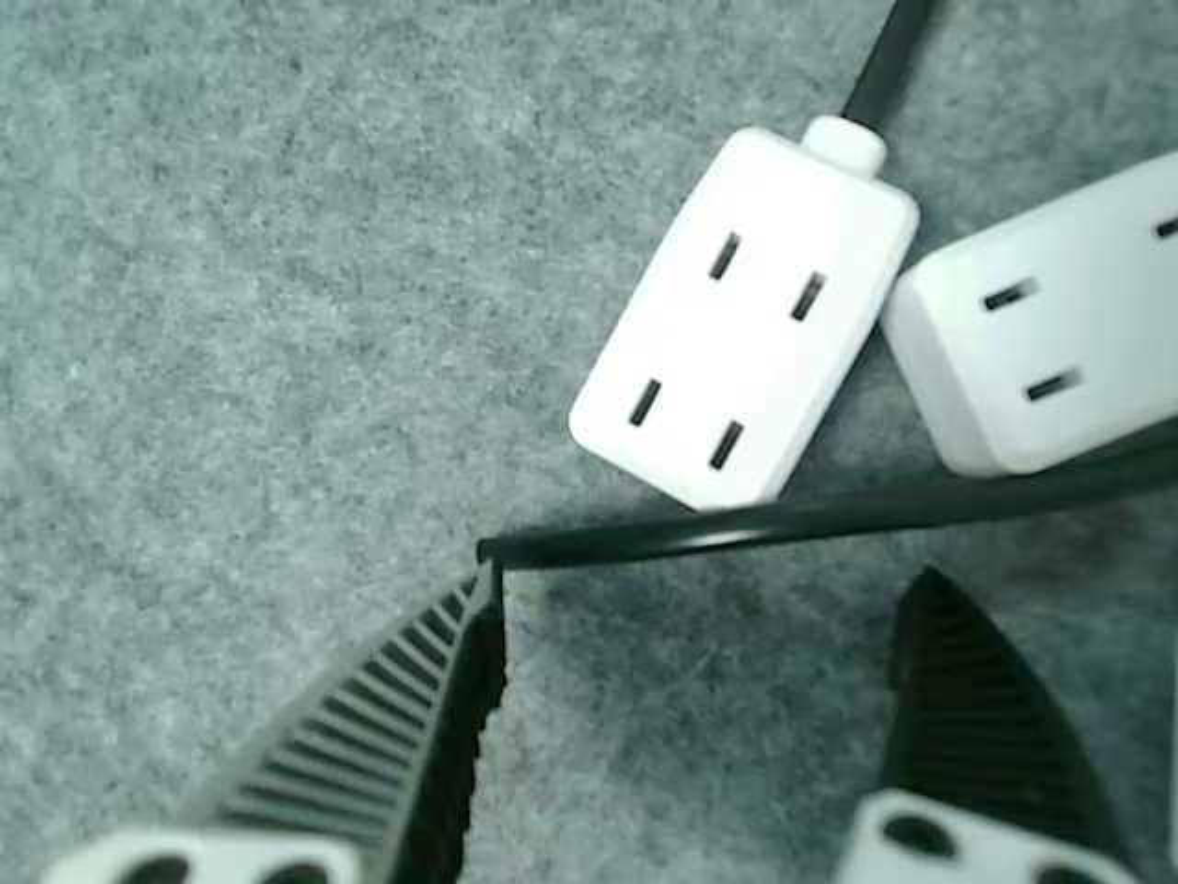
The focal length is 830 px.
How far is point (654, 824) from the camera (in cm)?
12.9
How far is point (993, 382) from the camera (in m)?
0.100
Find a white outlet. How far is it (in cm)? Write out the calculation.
Position in the image: (748, 341)
Edges: (656, 251), (852, 360)
Apparent size = sqrt((852 - 656)^2 + (360 - 251)^2) = 224 px
Physical size ≈ 2.9 cm
Distance = focal length * physical size / apparent size = 830 * 2.9 / 224 = 10.7 cm
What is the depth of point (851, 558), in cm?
12.4
